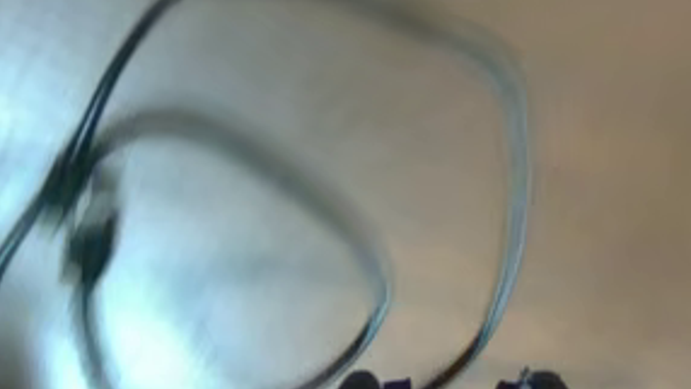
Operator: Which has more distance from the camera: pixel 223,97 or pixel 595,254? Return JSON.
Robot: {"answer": "pixel 595,254"}
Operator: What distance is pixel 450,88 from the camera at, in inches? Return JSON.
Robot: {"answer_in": 11.5}
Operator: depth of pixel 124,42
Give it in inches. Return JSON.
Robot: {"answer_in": 10.5}
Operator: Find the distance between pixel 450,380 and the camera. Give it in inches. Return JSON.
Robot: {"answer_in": 13.2}
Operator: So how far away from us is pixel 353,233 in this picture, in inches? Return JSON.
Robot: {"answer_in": 12.0}
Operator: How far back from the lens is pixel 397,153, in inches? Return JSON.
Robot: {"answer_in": 11.7}
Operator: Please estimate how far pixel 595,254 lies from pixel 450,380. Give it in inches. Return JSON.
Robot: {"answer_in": 3.2}
